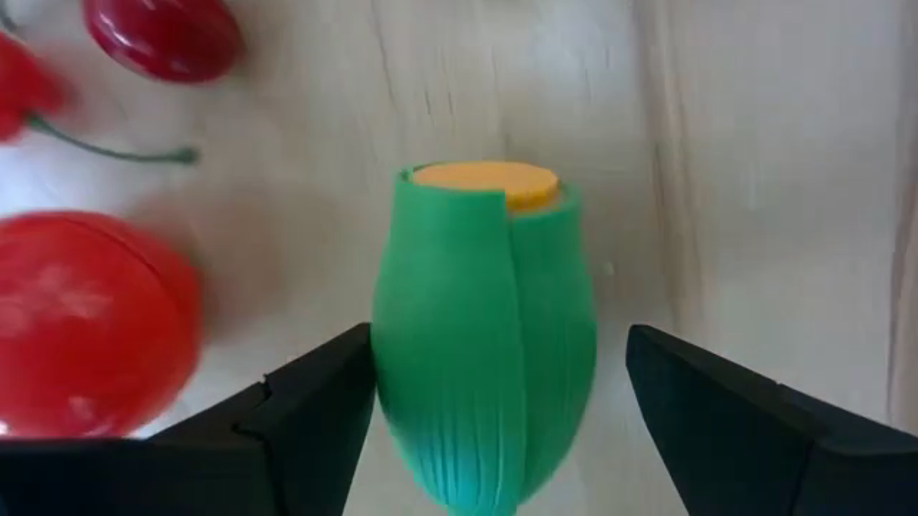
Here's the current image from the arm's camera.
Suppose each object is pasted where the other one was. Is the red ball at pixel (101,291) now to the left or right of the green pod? right
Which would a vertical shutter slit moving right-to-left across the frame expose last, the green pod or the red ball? the red ball
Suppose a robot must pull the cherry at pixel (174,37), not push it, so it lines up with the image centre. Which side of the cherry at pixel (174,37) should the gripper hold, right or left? right
